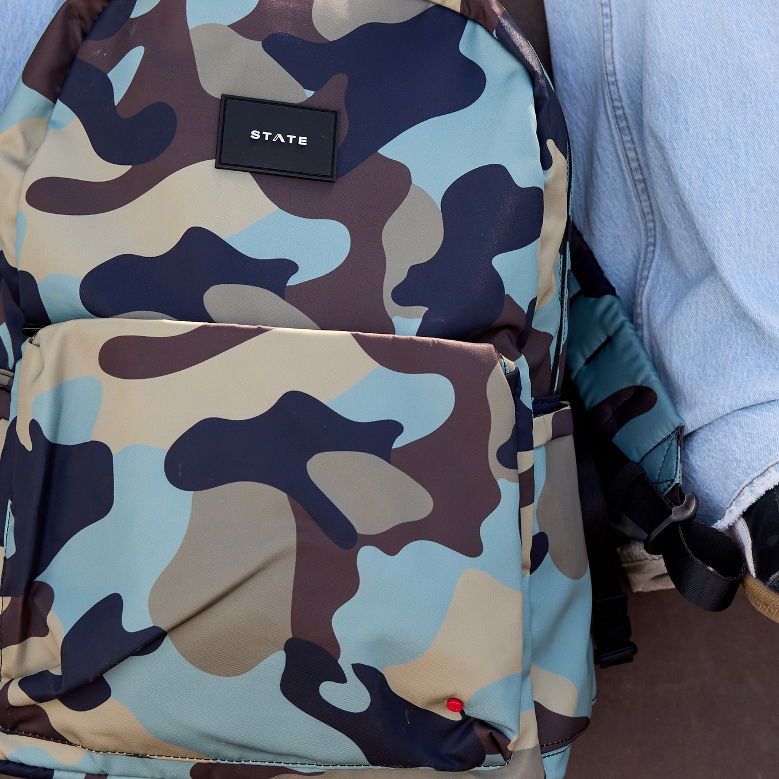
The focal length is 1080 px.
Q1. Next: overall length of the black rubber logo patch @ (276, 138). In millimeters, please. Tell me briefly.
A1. Looks like 56 millimeters.

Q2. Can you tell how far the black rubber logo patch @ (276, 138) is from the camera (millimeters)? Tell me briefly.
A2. 513 millimeters or so.

